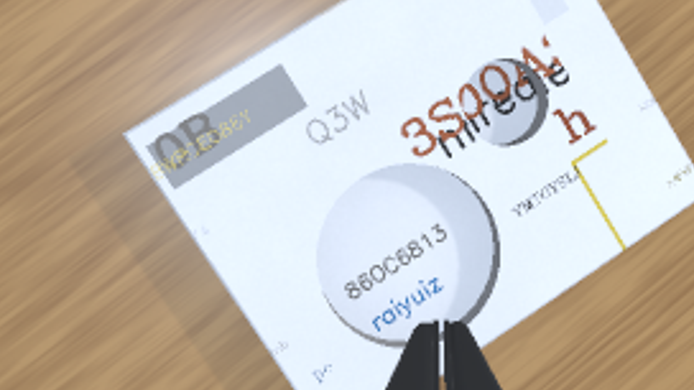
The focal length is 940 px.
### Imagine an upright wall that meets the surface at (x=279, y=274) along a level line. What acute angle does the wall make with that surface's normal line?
0°

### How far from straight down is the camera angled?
7°

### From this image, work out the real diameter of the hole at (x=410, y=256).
3cm

